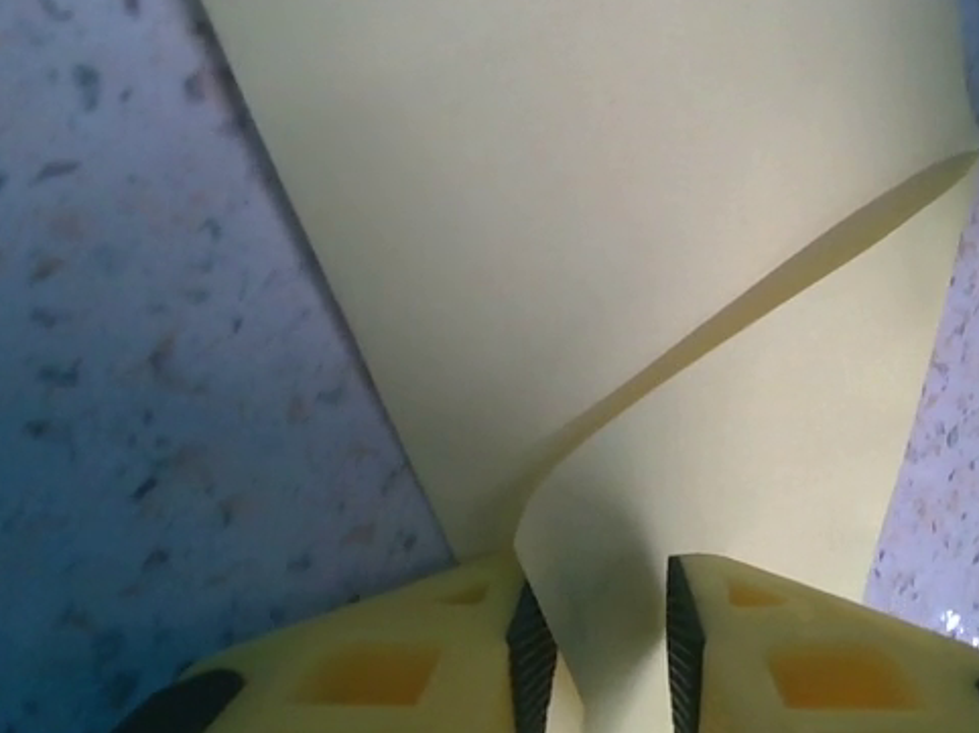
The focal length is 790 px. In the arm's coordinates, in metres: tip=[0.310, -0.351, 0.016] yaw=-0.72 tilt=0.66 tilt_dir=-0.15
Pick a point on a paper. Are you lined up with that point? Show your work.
Paper: pixel (575, 68)
Going straight down, the gripper lands at: (586, 576)
Gap right in the image ≈ -0.002 m
Gap up in the image ≈ 0.060 m
Image right, in the arm's axes = (cos(yaw), sin(yaw)) = (cos(-0.72), sin(-0.72)) = (0.752, -0.659)
Image up, in the arm's axes = (-sin(yaw), cos(yaw)) = (0.659, 0.752)
Move = gap right × image right + gap up × image up = -0.002 × (0.752, -0.659) + 0.060 × (0.659, 0.752) = (0.038, 0.046) m
Target = tip + move = (0.310, -0.351) + (0.038, 0.046) = (0.348, -0.305) m
Length of the move = √(0.038² + 0.046²) = 0.060 m
Lined up (within 0.02 m)? 0.060 ≥ 0.02, so no
